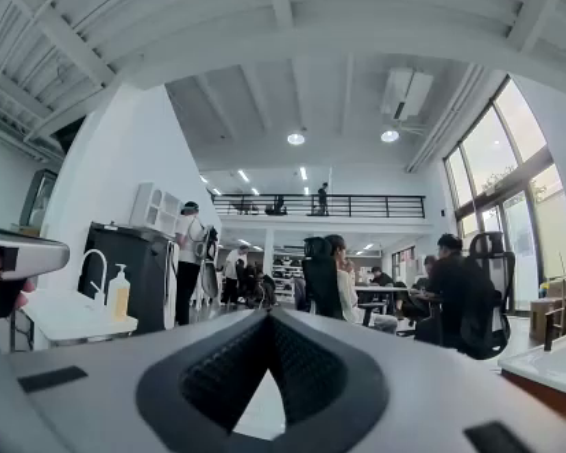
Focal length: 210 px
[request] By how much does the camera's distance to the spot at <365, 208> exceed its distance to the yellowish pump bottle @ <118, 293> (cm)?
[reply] about 554cm
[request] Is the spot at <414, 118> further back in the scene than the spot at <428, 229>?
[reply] no
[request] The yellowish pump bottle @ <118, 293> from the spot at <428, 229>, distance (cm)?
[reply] about 721cm
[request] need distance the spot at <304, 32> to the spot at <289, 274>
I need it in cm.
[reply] about 614cm
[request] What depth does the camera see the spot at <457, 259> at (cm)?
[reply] about 138cm
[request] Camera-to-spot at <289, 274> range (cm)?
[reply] about 649cm
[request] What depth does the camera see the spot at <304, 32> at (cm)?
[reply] about 102cm
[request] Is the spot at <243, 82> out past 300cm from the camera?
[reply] yes
